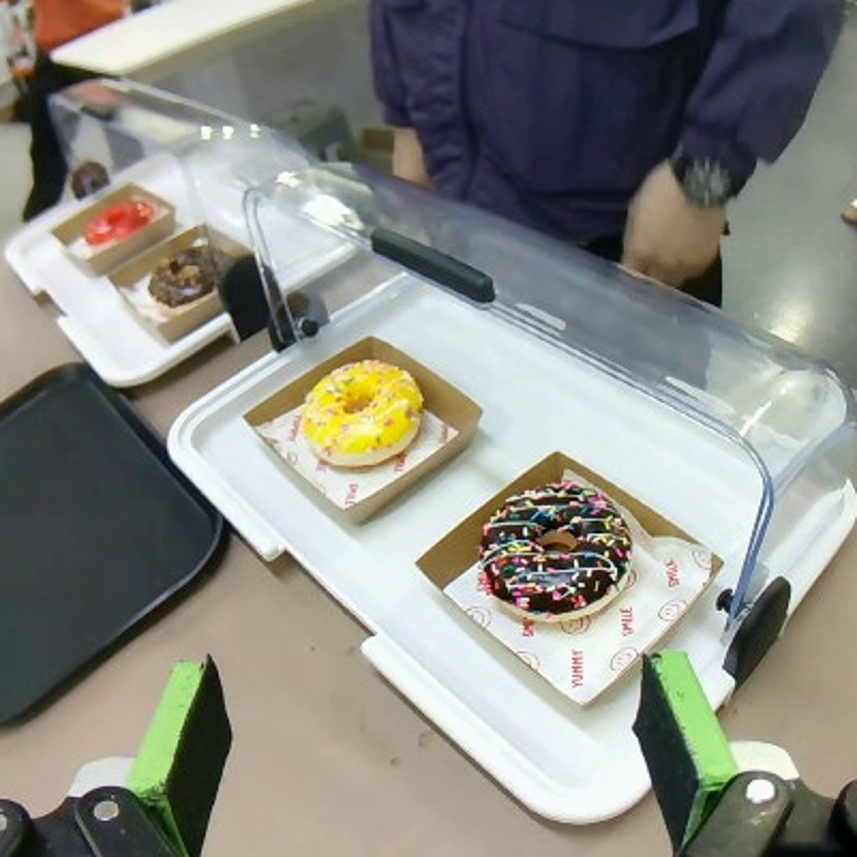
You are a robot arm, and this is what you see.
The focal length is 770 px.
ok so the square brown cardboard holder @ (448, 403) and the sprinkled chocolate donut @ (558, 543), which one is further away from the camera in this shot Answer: square brown cardboard holder
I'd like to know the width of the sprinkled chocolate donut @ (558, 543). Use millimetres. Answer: 92
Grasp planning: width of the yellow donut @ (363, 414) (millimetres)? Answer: 90
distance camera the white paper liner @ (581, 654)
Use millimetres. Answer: 432
